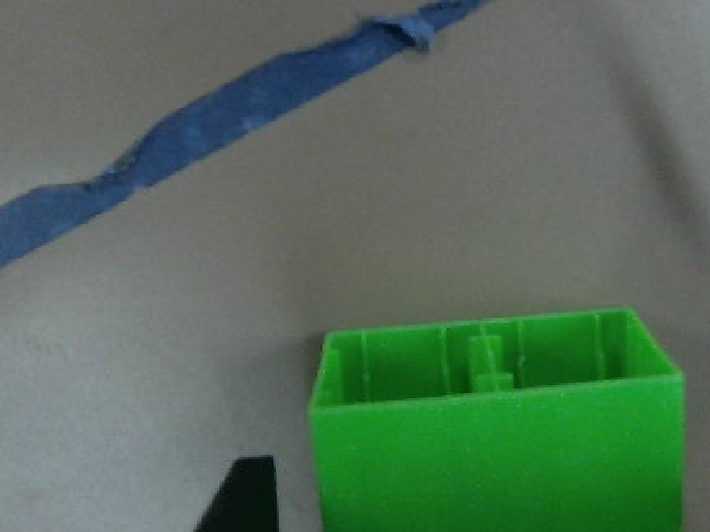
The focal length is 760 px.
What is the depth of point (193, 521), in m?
0.162
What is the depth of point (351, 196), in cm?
14.9
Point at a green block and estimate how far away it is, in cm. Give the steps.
Pixel: (493, 451)
Edges: (314, 449), (683, 449)
Span in pixels = 683 - 314 = 369 px
Actual span: about 6.2 cm
Depth = focal length * actual span / span in pixels = 760 * 6.2 / 369 = 12.8 cm
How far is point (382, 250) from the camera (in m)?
0.151
